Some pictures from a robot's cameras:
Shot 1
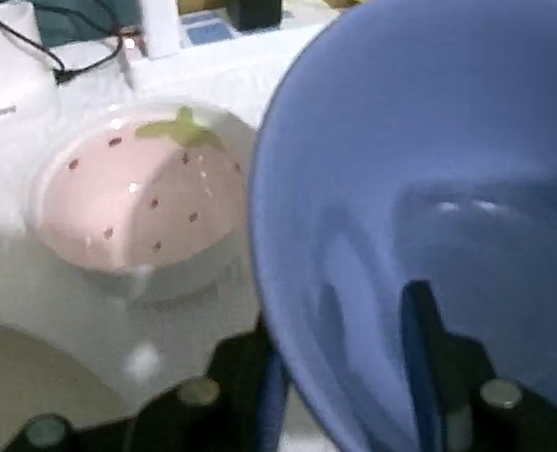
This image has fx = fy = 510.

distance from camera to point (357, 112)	15.6 cm
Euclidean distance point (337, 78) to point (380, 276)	7.1 cm
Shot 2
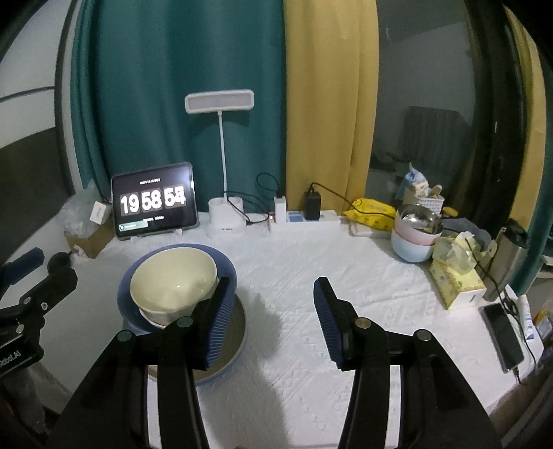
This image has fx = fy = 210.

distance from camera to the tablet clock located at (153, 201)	50.7 cm
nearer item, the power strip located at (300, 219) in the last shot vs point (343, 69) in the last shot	point (343, 69) in the last shot
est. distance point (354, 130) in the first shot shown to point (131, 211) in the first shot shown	16.7 cm
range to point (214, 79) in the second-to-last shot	38.9 cm
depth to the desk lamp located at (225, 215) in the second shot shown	53.9 cm
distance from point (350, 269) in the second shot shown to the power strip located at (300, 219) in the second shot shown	19.3 cm
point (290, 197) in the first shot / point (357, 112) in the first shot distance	4.7 cm
